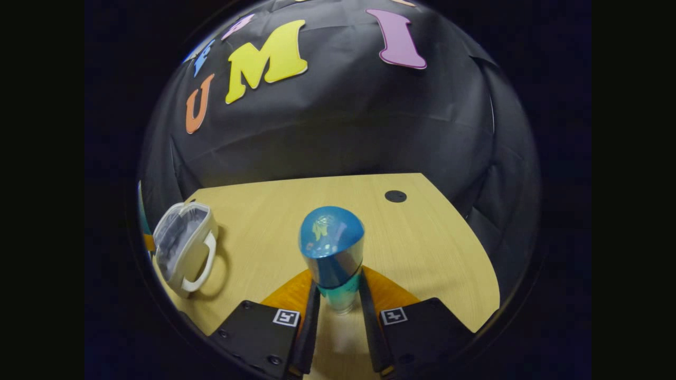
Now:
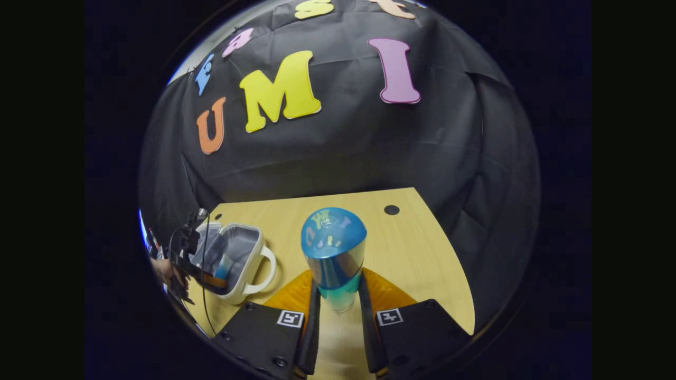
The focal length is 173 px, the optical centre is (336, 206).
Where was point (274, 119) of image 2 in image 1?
[254, 85]
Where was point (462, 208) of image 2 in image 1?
[474, 203]
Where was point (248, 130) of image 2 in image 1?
[227, 101]
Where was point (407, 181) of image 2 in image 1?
[413, 163]
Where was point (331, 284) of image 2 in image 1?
on the gripper
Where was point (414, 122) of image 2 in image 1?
[421, 92]
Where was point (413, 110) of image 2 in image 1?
[420, 79]
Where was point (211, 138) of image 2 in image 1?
[195, 116]
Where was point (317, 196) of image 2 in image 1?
[300, 178]
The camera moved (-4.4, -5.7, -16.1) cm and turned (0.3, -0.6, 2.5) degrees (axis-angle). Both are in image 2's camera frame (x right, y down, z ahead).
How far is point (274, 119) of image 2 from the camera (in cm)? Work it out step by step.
Match in image 1: (254, 85)
Lens distortion: too large to triangulate
Depth ≈ 59.1 cm
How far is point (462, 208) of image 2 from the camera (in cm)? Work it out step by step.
Match in image 1: (474, 203)
Lens distortion: too large to triangulate
Depth ≈ 78.5 cm
